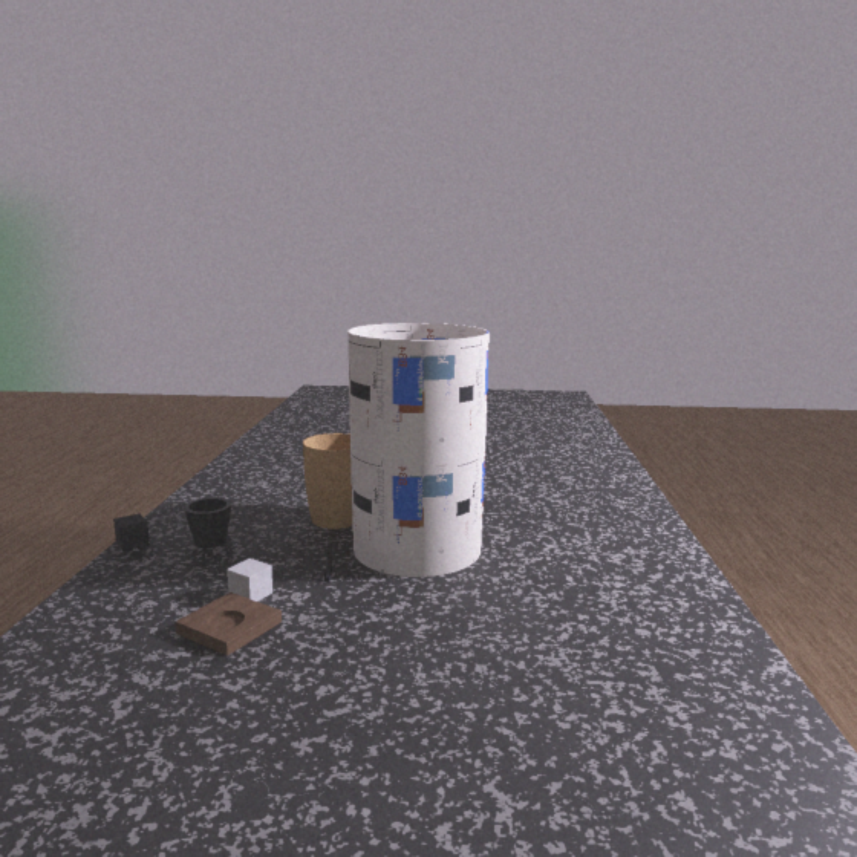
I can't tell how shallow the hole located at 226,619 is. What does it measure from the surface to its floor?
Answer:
0.5 centimeters
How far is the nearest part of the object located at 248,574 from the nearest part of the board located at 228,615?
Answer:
0.6 centimeters
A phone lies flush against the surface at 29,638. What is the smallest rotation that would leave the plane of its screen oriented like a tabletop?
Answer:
0°
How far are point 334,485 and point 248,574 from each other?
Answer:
17.5 centimeters
